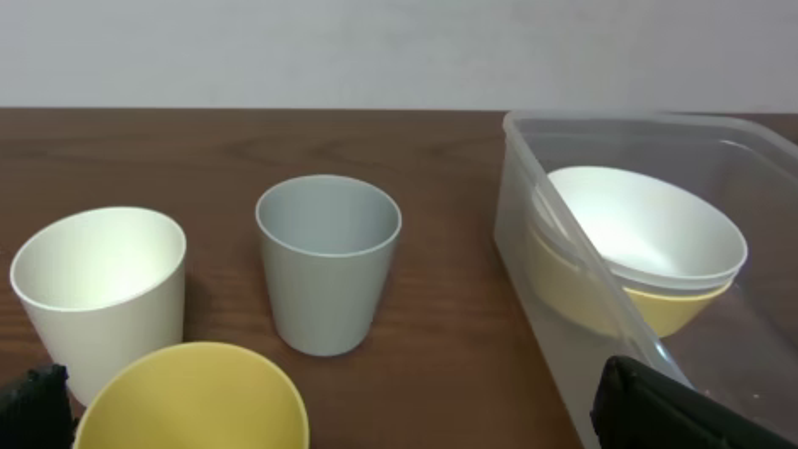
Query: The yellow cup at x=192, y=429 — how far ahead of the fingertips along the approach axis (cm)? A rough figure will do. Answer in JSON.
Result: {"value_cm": 9}
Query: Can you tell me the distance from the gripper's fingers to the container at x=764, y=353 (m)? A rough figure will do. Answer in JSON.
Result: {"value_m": 0.36}
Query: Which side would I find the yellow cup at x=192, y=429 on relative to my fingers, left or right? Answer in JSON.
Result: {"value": "left"}
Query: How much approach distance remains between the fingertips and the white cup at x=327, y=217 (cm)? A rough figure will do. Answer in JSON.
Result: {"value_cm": 22}
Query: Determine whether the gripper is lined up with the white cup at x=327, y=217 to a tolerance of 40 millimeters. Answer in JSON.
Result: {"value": false}
